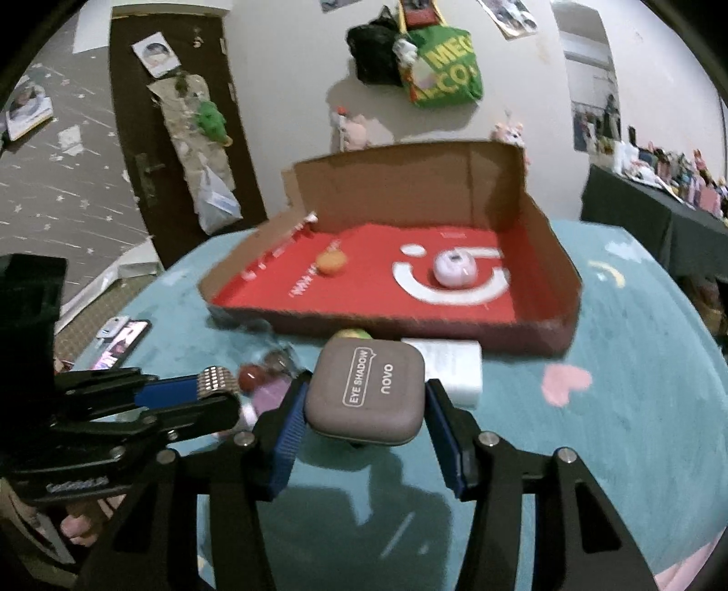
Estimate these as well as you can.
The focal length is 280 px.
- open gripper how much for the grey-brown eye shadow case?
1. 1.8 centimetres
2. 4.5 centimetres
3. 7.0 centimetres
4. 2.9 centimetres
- 2
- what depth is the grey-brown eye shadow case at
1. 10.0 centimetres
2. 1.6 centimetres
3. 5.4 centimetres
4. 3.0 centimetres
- 1
